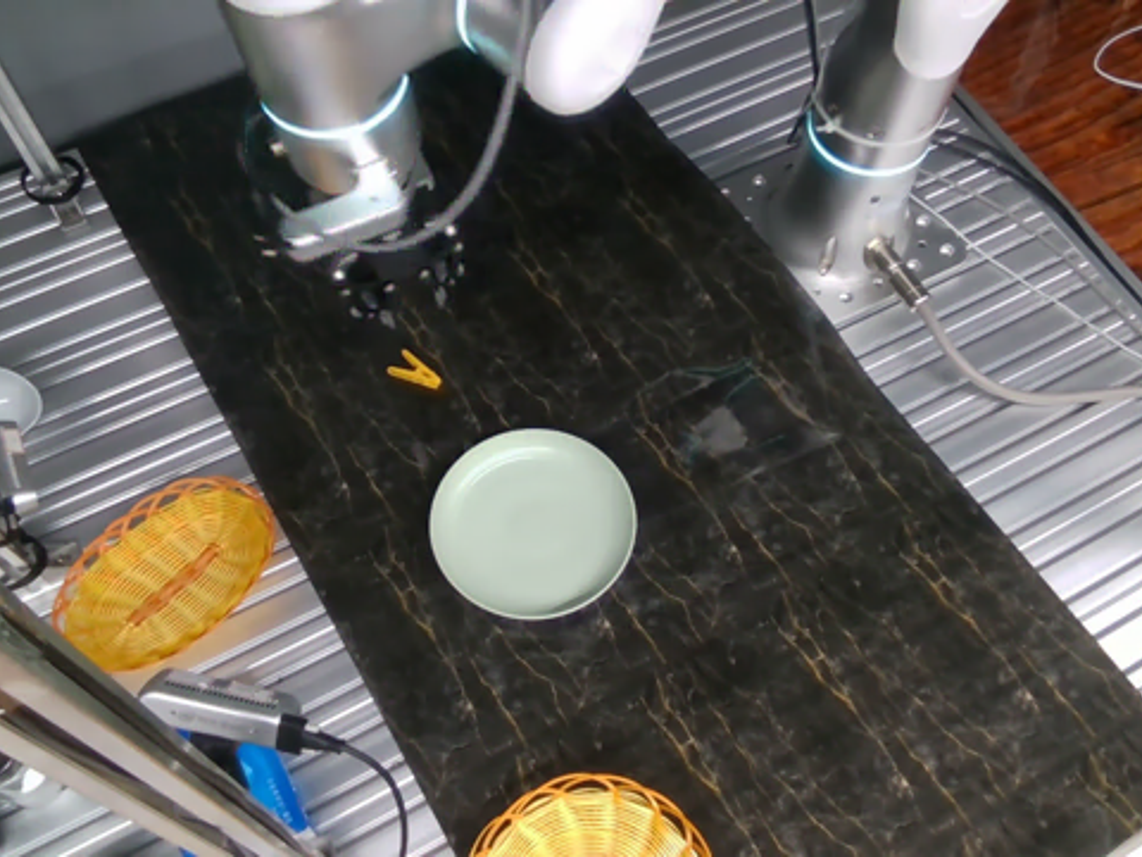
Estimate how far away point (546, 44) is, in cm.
63.6
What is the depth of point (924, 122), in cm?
102.8
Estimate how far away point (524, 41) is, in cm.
64.3
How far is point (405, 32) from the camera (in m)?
0.668
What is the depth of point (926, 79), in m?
0.973
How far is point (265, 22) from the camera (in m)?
0.621
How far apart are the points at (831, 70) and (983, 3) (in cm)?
15.6
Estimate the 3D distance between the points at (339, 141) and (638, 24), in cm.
21.2
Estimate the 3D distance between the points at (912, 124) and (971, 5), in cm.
13.8
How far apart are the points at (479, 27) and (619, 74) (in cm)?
9.1
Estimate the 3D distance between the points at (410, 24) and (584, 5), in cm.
11.2
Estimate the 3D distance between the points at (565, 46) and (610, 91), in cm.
6.4
